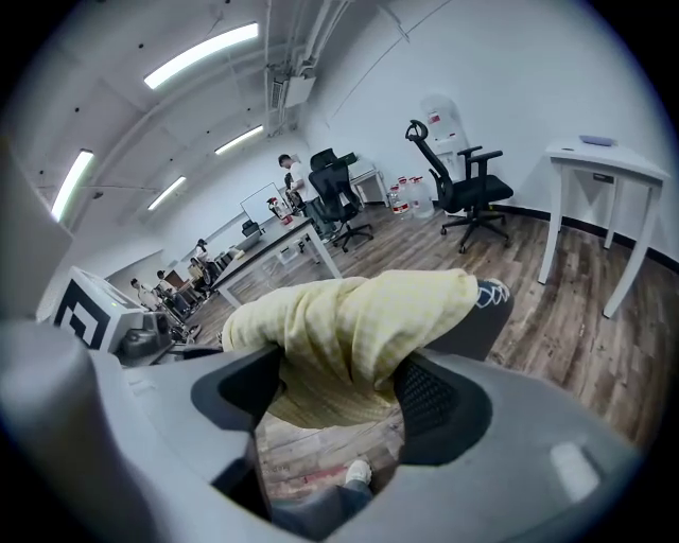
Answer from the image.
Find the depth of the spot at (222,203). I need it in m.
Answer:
3.765 metres
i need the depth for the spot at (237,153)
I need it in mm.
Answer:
3436 millimetres
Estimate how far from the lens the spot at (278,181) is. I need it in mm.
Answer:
4121 millimetres
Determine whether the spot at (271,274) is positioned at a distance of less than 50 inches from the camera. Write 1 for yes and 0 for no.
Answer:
0
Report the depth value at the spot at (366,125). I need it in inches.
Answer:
80.1 inches
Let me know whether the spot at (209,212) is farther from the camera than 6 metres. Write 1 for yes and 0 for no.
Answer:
0
